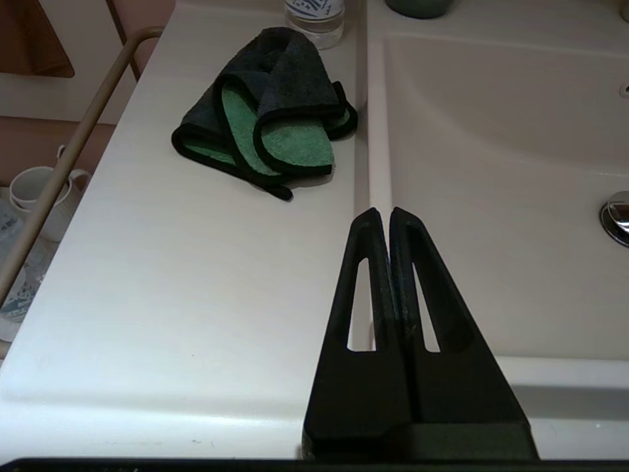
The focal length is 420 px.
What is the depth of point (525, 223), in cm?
42.8
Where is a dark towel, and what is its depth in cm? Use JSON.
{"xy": [261, 125], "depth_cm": 33.9}
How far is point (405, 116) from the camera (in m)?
0.44
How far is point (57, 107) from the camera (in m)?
0.65
